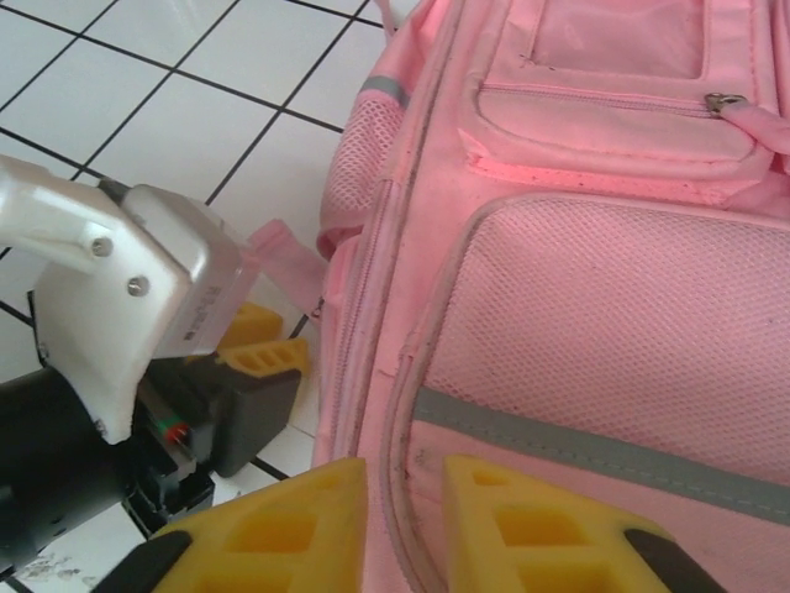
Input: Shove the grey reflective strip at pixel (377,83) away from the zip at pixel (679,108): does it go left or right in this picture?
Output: Left.
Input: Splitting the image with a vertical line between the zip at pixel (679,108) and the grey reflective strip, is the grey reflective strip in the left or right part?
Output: Left.
